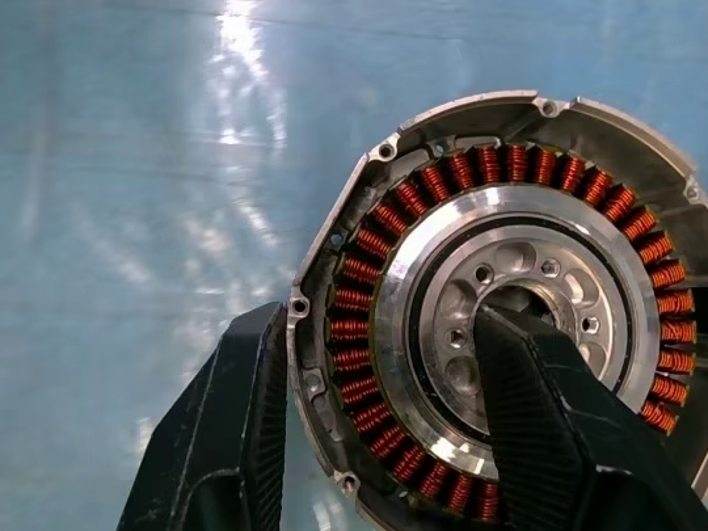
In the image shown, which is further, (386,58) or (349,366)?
(386,58)

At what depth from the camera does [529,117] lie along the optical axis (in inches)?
4.29

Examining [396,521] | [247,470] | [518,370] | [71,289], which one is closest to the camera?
[247,470]

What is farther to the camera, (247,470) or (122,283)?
(122,283)

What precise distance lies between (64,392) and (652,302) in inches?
5.35

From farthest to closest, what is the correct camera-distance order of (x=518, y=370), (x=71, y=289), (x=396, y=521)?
1. (x=71, y=289)
2. (x=396, y=521)
3. (x=518, y=370)

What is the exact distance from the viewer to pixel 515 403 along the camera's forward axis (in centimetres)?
8.1

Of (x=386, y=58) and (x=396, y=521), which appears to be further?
(x=386, y=58)

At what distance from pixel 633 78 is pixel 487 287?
0.302 feet

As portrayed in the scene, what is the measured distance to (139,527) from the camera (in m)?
0.054

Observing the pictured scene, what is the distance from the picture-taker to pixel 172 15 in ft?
0.435

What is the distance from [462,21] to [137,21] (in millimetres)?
87

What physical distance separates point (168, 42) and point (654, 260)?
0.415ft

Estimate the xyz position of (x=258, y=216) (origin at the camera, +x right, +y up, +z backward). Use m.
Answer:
(-0.024, 0.012, -0.133)

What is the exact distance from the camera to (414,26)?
14.3 centimetres

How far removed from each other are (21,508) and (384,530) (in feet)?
0.294

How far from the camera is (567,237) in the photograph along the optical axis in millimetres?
109

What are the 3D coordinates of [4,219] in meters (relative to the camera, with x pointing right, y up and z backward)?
(-0.087, 0.012, -0.124)

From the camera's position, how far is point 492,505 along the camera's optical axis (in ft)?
0.346

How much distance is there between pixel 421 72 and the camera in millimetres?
142

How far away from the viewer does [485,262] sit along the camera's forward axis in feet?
0.353

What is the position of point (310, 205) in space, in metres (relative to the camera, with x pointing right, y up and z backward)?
(-0.011, 0.015, -0.134)
